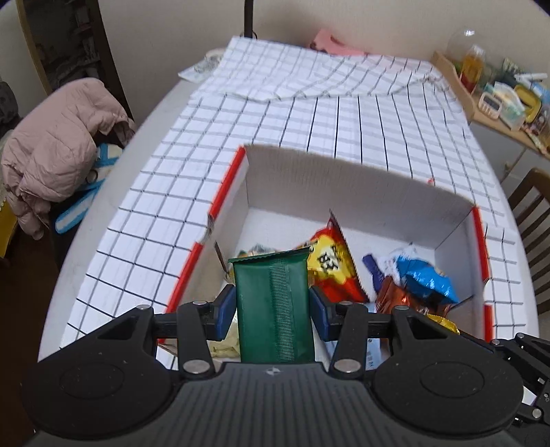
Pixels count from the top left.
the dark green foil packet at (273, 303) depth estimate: 14.5 centimetres.
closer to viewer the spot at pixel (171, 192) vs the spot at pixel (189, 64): The spot at pixel (171, 192).
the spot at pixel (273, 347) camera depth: 14.0 centimetres.
